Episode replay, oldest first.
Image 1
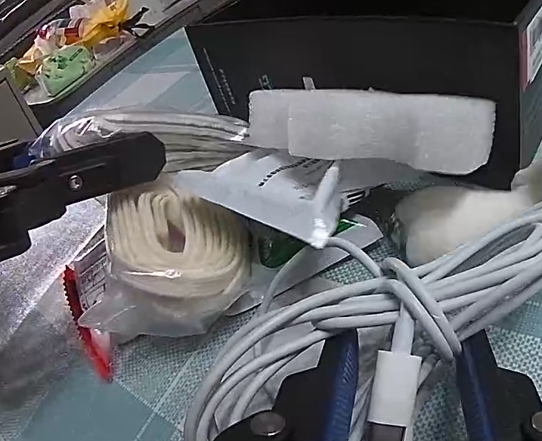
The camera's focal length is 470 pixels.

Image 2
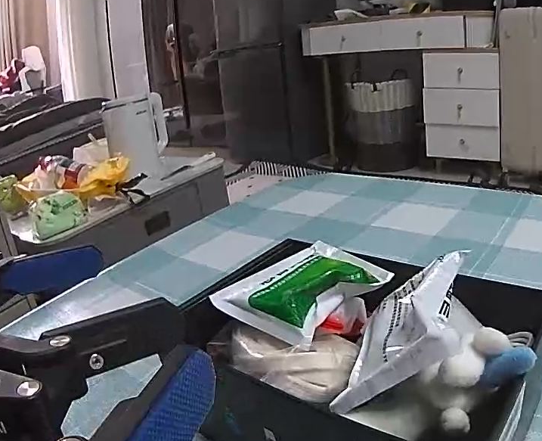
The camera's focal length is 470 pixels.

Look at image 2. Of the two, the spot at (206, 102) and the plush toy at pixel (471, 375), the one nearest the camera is the plush toy at pixel (471, 375).
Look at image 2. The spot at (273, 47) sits 227 centimeters from the camera.
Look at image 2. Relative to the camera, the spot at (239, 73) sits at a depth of 250 centimeters.
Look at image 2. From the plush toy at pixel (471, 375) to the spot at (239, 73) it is 251 centimeters.
